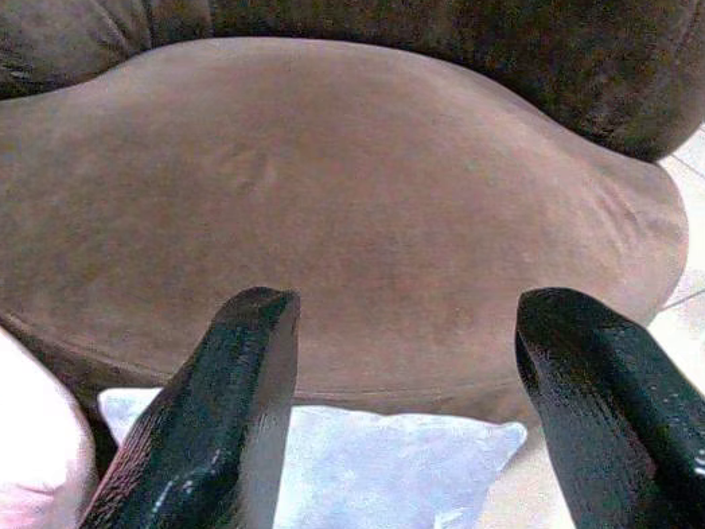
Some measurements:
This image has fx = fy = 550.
Operator: Quick check: how far is the surface at (61, 92) from the surface at (489, 175)?
(A) 70.3 cm
(B) 43.9 cm
Robot: (B) 43.9 cm
Operator: Can you tell me whether the surface at (510, 245) or the surface at (61, 92) is closer to the camera?
(A) the surface at (510, 245)
(B) the surface at (61, 92)
Robot: (A) the surface at (510, 245)
Operator: Which is the far one, the surface at (489, 175) or the surface at (630, 412)?
(A) the surface at (489, 175)
(B) the surface at (630, 412)
Robot: (A) the surface at (489, 175)
Operator: Which is further off, the surface at (288, 197) or the surface at (42, 47)?
(A) the surface at (288, 197)
(B) the surface at (42, 47)
Robot: (B) the surface at (42, 47)
